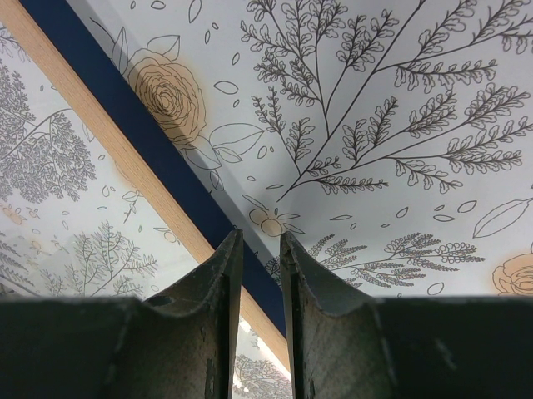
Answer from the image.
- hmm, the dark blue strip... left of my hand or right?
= left
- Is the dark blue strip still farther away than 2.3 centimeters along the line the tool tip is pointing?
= Yes
